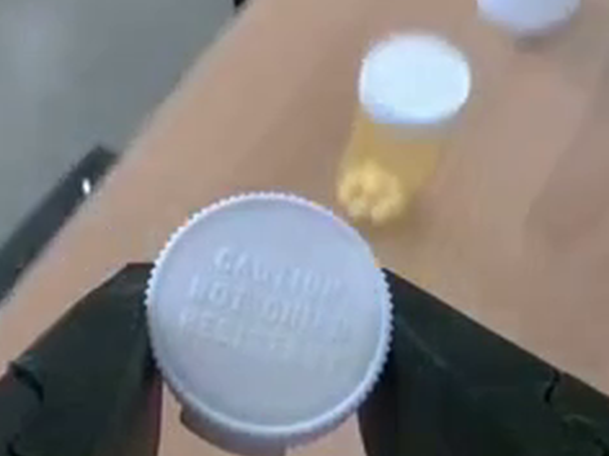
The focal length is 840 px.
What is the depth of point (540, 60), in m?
0.281
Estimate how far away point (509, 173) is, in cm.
25.9
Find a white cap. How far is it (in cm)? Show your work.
Pixel: (264, 318)
Edge pixels: (212, 203), (326, 431)
Size in pixels = √((326 - 212)² + (431 - 203)²) = 255 px
Actual size ≈ 2.7 cm
Depth = focal length · actual size / size in pixels = 840 · 2.7 / 255 = 8.9 cm
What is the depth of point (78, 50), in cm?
154.2
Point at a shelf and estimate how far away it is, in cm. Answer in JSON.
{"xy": [602, 155], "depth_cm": 26.2}
